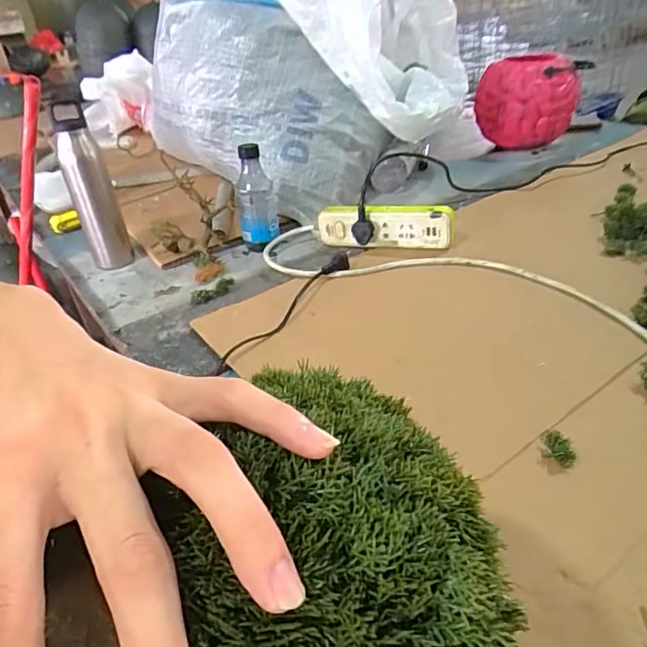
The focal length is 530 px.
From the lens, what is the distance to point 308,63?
0.856 m

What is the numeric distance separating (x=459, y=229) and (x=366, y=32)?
309 mm

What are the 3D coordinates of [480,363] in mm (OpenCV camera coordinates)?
(170, 43, 574)

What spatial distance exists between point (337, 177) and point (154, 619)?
2.667 ft

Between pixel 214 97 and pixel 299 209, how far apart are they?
0.245 m

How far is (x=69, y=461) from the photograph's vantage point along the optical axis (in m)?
0.161

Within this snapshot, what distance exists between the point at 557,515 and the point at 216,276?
0.551m

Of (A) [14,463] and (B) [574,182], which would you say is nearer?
(A) [14,463]

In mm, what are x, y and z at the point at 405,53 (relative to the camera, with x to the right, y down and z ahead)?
(171, -561, 1102)

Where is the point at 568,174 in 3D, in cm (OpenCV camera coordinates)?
(45.4, -27.6, 98.4)

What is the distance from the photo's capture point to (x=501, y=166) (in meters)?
1.124

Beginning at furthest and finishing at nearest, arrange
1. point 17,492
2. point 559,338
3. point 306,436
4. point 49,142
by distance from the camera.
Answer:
point 49,142, point 559,338, point 306,436, point 17,492

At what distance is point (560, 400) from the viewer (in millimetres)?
505

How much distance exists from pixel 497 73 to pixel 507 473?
0.939 m

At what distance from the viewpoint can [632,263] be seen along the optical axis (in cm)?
70.1

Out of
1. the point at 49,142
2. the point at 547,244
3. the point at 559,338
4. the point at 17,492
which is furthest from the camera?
the point at 49,142

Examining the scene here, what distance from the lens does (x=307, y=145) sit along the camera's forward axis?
872 millimetres

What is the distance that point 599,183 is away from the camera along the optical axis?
3.049 feet

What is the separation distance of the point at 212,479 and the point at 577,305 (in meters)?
0.580

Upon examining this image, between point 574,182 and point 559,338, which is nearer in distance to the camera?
point 559,338

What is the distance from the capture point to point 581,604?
350 mm

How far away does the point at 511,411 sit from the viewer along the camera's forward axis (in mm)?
502

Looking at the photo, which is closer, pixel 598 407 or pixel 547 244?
pixel 598 407
